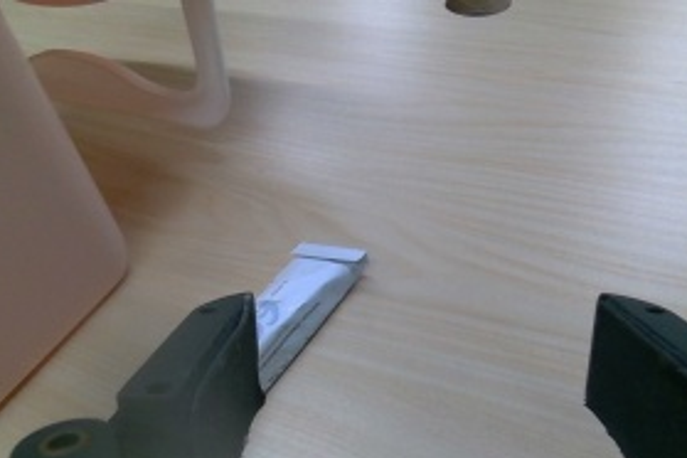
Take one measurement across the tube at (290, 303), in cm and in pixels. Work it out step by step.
Physical size ~ 2.6 cm
Edges: (268, 285), (320, 327)
Size in the image = sqrt((320 - 268)**2 + (327 - 285)**2) = 67 px
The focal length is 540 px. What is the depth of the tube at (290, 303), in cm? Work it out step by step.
Distance from the camera = focal length * physical size / size in the image = 540 * 2.6 / 67 = 21.0 cm
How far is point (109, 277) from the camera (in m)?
0.223
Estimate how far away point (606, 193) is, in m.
0.240
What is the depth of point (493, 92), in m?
0.301
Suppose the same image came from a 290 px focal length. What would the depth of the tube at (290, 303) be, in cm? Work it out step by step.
Distance from the camera = focal length * physical size / size in the image = 290 * 2.6 / 67 = 11.3 cm
